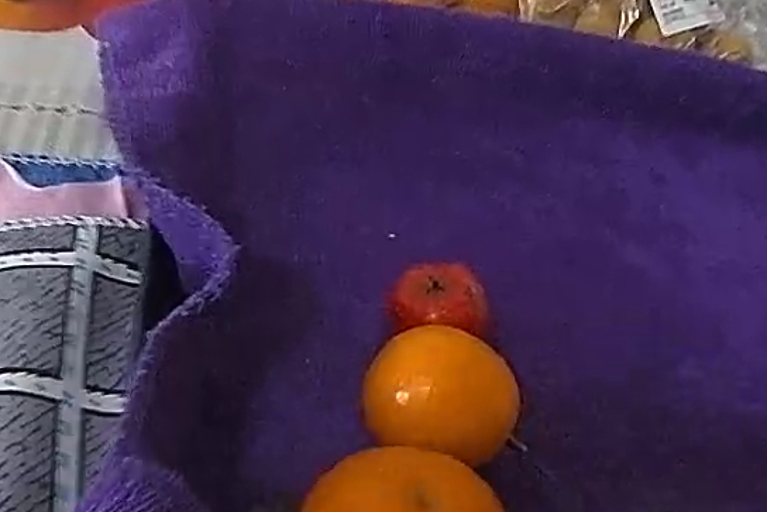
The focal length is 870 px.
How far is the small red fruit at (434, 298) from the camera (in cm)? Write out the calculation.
True size ≈ 2.3 cm
Edges: (390, 295), (489, 302)
Size in pixels = sqrt((489 - 390)^2 + (302 - 295)^2) = 99 px
Depth = focal length * true size / size in pixels = 870 * 2.3 / 99 = 20.2 cm
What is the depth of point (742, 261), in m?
0.28
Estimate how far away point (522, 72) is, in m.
0.28
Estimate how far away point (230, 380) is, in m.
0.18
